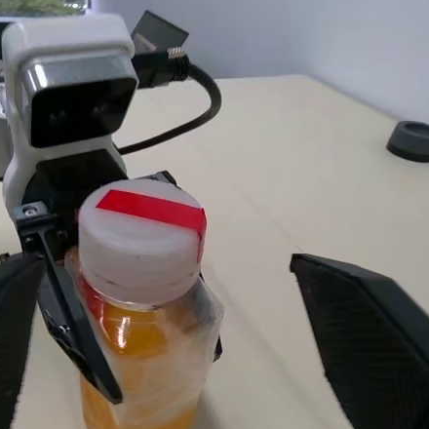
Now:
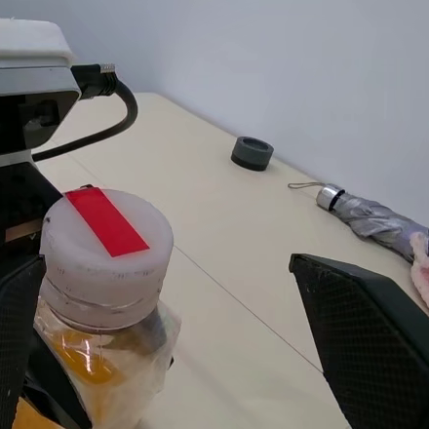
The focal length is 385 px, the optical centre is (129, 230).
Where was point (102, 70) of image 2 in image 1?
[171, 56]
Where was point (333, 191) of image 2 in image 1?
out of view
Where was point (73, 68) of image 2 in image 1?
[136, 56]
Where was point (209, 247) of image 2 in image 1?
[332, 245]
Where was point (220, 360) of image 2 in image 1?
[316, 367]
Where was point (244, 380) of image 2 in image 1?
hidden
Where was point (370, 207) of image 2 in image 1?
out of view
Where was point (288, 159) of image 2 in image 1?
out of view
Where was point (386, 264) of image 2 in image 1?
out of view
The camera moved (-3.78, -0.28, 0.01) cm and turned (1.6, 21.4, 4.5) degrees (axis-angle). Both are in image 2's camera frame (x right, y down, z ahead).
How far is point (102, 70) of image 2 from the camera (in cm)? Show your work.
In image 1: (171, 56)
Lens distortion: small
With the camera's turn undone = (171, 56) rotated by (-1.6, -21.4, -4.5) degrees = (11, 66)
Parallax in x = 11 - 102 = -91 px
Pixels from centre = 11 - 129 = -118 px
Depth = (focal length * move right - pixels from centre * move ahead) / parallax = (385 * (-3.78) - (-118) * 0.01) / (-91) = (-1455.3 - (-1.18)) / (-91) = -1454.12 / (-91) = 16.0 cm
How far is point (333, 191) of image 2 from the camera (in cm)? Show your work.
In image 1: out of view, so can't triangulate
Estimated depth ≈ 56.5 cm
